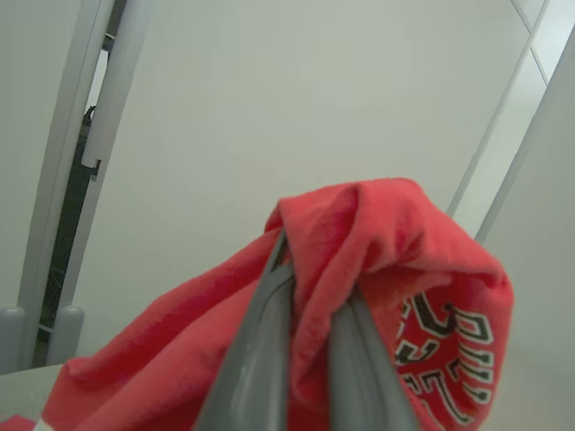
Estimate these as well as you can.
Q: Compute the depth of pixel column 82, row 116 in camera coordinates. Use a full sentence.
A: From where the picture was taken, pixel column 82, row 116 is about 429mm away.
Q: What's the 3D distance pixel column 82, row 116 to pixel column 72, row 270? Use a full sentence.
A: The actual distance between pixel column 82, row 116 and pixel column 72, row 270 is close to 249mm.
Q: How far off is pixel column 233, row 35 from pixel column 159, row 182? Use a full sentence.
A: The segment joining pixel column 159, row 182 and pixel column 233, row 35 has a length of 271mm.
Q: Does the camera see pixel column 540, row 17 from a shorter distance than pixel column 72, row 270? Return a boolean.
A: False
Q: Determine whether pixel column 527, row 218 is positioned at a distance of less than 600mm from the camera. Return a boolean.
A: False
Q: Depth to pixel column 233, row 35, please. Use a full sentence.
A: The distance from the camera to pixel column 233, row 35 comes out to 477mm.
